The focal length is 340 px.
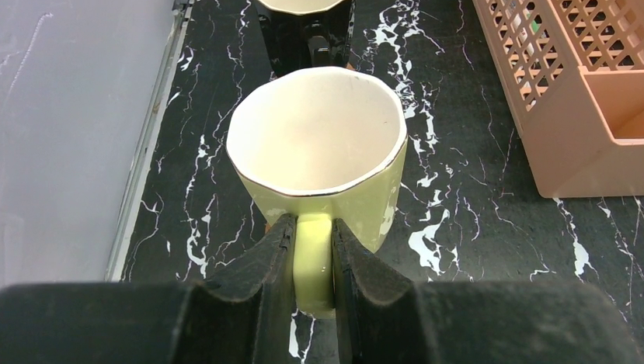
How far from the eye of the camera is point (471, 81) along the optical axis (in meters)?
0.361

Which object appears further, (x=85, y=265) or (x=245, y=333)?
(x=85, y=265)

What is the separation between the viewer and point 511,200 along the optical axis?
29.8 centimetres

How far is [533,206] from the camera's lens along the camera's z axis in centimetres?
29.5

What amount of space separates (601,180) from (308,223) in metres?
0.261

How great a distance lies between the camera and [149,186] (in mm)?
316

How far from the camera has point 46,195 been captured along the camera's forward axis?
0.846ft

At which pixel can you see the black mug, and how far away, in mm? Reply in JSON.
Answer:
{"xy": [306, 26], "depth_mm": 251}

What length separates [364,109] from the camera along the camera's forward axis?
0.169m

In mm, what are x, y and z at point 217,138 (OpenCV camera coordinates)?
(-106, -44, 338)

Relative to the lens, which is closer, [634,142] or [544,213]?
[634,142]

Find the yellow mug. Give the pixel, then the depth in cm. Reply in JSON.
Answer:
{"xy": [318, 143], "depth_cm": 18.3}

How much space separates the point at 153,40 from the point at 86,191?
222mm

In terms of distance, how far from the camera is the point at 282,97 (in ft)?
0.563

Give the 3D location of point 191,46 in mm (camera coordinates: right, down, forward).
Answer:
(-157, -162, 400)

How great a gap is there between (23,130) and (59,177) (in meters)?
0.046

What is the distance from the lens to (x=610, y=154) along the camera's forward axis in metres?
0.231

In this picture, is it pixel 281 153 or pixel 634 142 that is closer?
pixel 281 153

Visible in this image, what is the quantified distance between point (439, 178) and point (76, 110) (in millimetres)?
330
